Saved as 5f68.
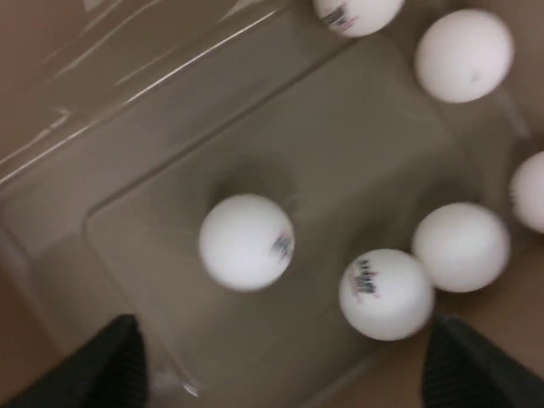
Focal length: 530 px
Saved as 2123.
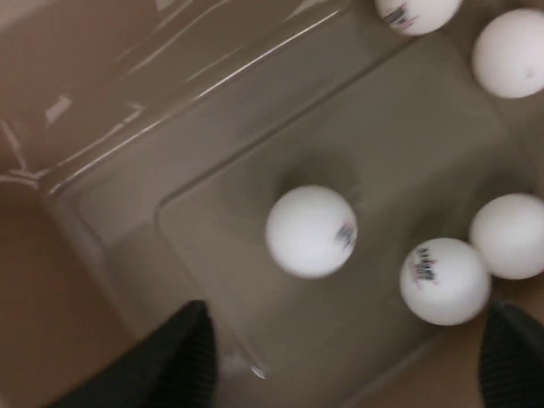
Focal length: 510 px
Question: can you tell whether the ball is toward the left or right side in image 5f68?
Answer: right

